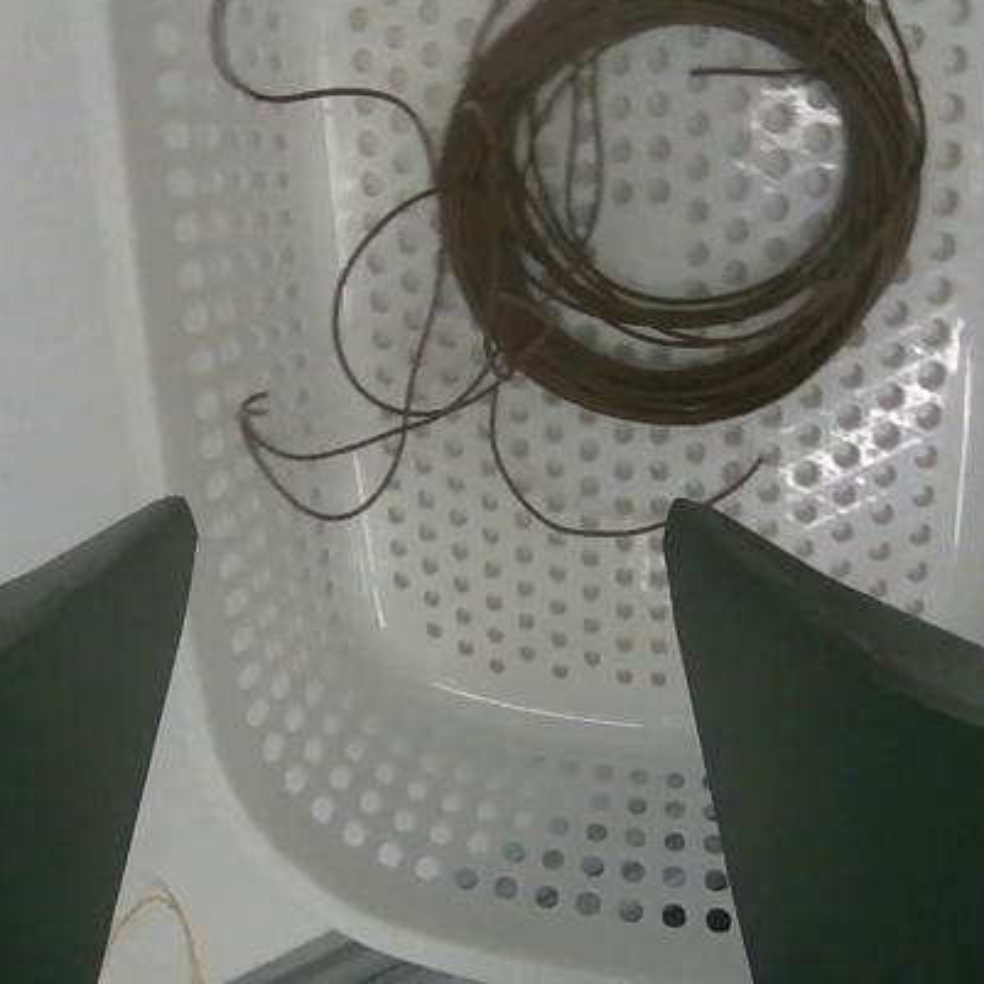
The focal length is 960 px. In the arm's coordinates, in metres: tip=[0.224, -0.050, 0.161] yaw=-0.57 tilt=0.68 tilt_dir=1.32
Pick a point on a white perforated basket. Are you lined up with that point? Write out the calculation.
White perforated basket: at (452, 725)
Spot straight below the gripper: (551, 340)
Gap right in the picture ≈ -0.029 m
Gap up in the picture ≈ -0.134 m
Picture right, in the arm's axes = (cos(yaw), sin(yaw)) = (cos(-0.57), sin(-0.57)) = (0.842, -0.540)
Picture up, in the arm's axes = (-sin(yaw), cos(yaw)) = (0.540, 0.842)
Move = gap right × picture right + gap up × picture up = -0.029 × (0.842, -0.540) + (-0.134) × (0.540, 0.842) = (-0.097, -0.097) m
Target = tip + move = (0.224, -0.050) + (-0.097, -0.097) = (0.127, -0.147) m
Length of the move = √((-0.097)² + (-0.097)²) = 0.137 m
Lined up (within 0.02 m)? 0.137 ≥ 0.02, so no
